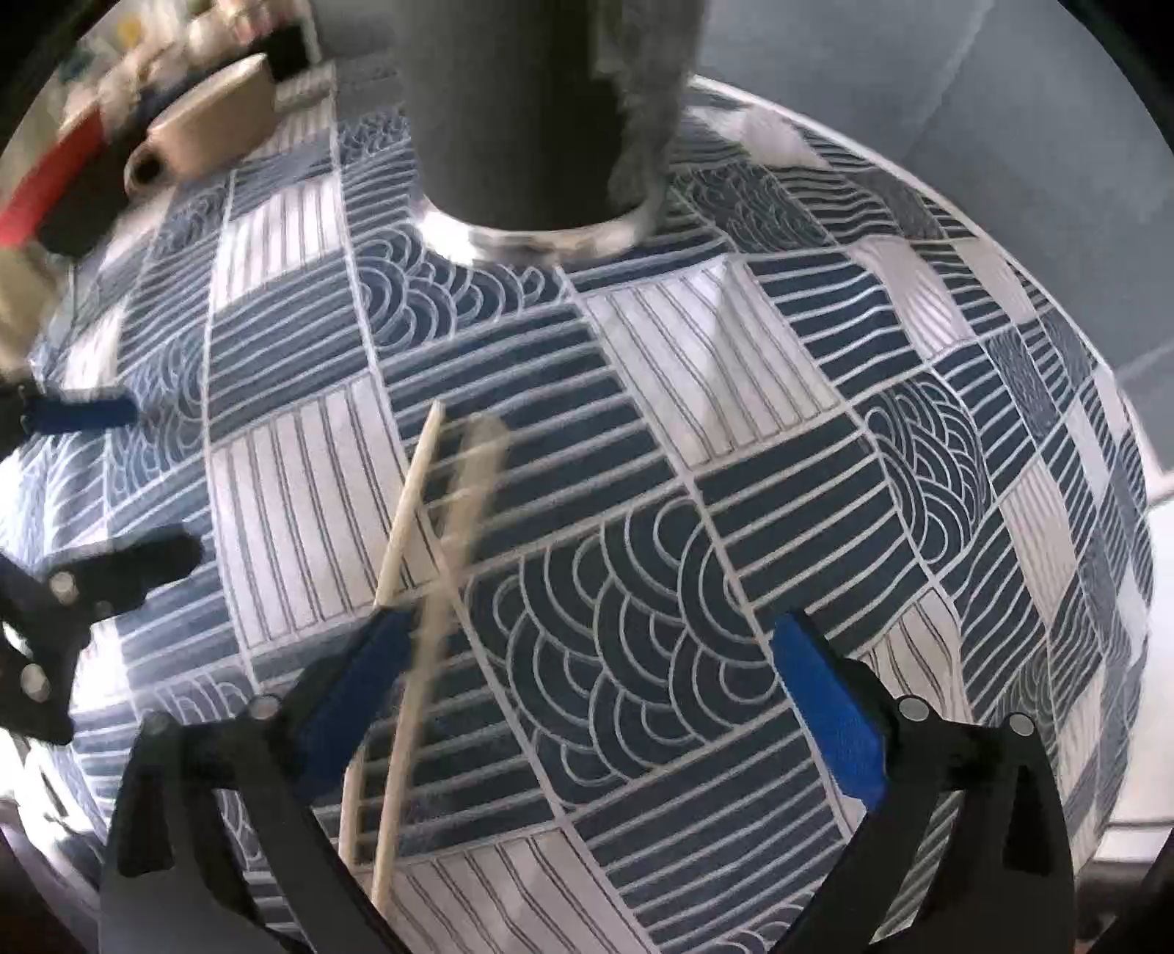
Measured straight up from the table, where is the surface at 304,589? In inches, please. approximately 0 inches
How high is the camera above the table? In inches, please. approximately 5 inches
